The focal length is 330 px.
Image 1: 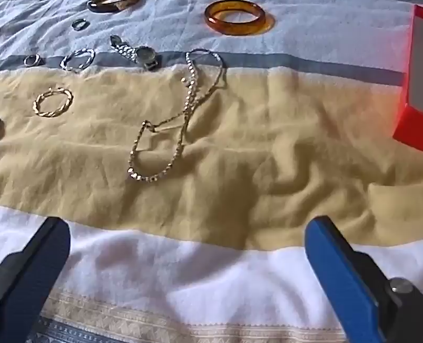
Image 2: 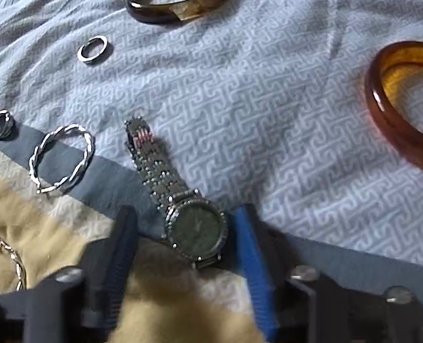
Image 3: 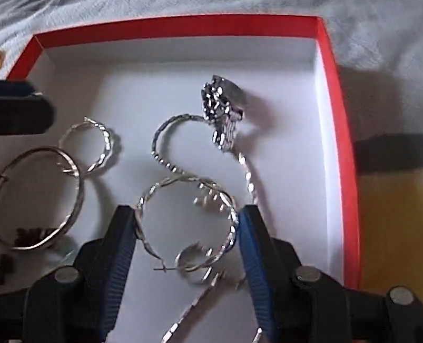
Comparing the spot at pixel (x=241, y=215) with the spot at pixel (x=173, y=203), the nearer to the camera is the spot at pixel (x=241, y=215).
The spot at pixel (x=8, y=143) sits 18.3 centimetres from the camera.
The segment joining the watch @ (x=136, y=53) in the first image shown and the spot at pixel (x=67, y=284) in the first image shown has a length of 23.0 centimetres.
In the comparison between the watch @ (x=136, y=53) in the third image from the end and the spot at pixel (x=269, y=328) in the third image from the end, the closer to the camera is the spot at pixel (x=269, y=328) in the third image from the end.
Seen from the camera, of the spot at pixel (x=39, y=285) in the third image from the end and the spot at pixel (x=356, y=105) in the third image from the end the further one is the spot at pixel (x=356, y=105) in the third image from the end.
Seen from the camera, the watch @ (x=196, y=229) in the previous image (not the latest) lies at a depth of 11.3 centimetres.
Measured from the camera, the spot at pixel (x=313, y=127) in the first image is 24.4 centimetres away.
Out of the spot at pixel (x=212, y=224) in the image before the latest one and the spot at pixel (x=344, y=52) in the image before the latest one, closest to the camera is the spot at pixel (x=212, y=224) in the image before the latest one.
